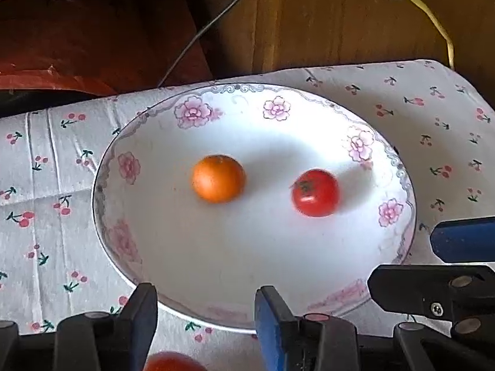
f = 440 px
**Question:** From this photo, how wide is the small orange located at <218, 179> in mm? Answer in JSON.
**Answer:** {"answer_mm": 32}

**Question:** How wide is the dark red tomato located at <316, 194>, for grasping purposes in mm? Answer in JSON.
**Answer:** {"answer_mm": 28}

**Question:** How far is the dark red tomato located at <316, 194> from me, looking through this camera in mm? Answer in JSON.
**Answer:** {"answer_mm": 248}

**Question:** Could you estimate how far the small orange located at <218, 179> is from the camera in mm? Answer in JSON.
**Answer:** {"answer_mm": 252}

